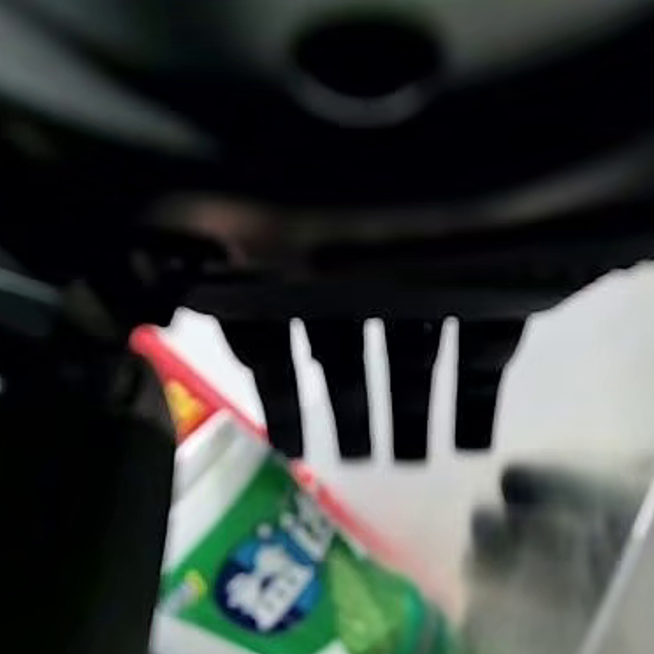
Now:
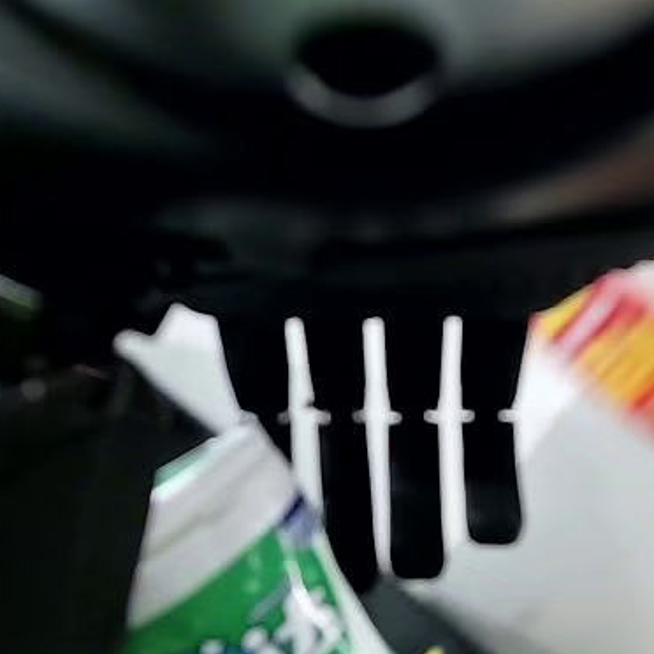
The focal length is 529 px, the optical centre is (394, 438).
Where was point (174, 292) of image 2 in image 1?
on the gripper
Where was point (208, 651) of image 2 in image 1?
moved
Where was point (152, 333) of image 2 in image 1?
on the gripper
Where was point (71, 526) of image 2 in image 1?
on the gripper
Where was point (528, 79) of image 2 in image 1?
on the gripper
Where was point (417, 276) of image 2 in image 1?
on the gripper
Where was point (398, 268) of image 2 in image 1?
on the gripper
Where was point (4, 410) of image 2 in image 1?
on the gripper
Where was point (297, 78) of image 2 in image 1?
on the gripper
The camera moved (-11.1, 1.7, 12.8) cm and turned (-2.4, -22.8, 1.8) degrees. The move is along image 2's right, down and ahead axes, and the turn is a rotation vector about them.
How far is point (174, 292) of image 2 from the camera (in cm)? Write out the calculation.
In image 1: it moves with the camera, so can't triangulate
Estimated depth: about 6.8 cm
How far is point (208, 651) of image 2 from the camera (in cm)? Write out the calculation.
In image 1: it moved, so can't triangulate
Estimated depth: about 9.1 cm
